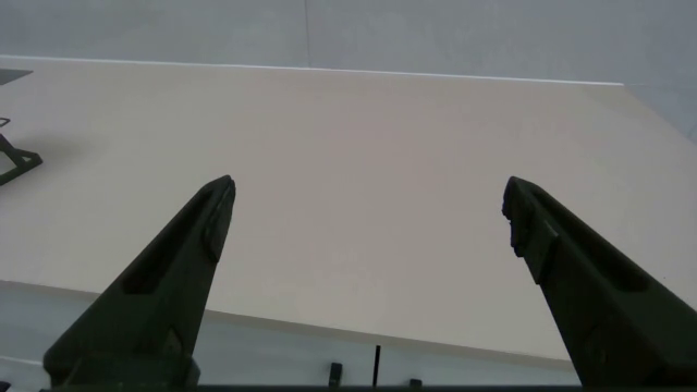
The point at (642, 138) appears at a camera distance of 45.9cm.
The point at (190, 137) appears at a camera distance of 46.3cm.
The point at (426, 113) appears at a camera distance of 49.3cm.
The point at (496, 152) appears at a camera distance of 42.4cm.
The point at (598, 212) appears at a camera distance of 35.3cm.
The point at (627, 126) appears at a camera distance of 48.4cm.
